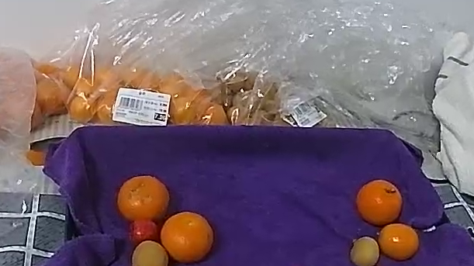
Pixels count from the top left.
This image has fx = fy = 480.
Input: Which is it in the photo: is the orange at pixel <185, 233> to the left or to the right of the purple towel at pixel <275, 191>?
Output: left
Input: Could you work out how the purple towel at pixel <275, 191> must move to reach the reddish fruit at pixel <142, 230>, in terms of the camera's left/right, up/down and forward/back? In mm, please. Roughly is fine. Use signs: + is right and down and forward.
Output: (-117, 26, -75)
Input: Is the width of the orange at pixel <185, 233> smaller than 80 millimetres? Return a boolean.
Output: True
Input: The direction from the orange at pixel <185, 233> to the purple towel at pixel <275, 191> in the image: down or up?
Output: up
